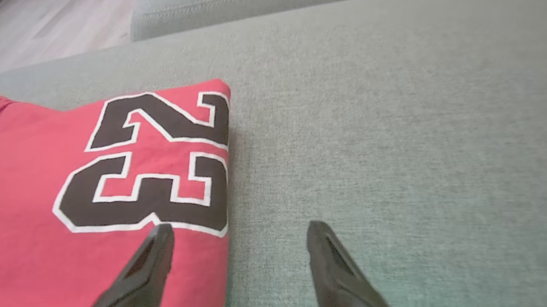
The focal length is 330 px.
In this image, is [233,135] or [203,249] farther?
[233,135]

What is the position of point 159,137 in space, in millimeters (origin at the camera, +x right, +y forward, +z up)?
(-55, 159, 8)

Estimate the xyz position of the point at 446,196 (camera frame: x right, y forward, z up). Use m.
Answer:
(0.078, 0.158, -0.020)

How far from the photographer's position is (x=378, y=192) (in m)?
0.16

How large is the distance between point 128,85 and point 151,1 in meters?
0.34

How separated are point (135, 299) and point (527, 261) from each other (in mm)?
147

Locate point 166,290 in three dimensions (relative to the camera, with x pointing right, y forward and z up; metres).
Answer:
(-0.039, 0.110, -0.049)

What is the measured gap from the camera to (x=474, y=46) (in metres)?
0.24

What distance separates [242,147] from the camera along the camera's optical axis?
19.5 centimetres

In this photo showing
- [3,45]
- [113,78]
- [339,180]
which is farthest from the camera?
[3,45]

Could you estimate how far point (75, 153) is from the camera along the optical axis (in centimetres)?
15.6

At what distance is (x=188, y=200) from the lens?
136 millimetres

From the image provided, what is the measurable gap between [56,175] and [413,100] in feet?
0.64

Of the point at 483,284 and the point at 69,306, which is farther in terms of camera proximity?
the point at 483,284

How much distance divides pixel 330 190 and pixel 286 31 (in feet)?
0.59

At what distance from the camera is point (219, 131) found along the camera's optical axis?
0.557ft

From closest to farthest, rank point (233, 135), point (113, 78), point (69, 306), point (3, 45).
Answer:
point (69, 306) → point (233, 135) → point (113, 78) → point (3, 45)

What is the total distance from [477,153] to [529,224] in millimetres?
42

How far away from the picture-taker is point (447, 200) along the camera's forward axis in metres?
0.16

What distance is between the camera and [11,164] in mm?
158

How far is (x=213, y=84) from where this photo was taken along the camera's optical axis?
0.19 metres

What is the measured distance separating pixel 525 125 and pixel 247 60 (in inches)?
7.14
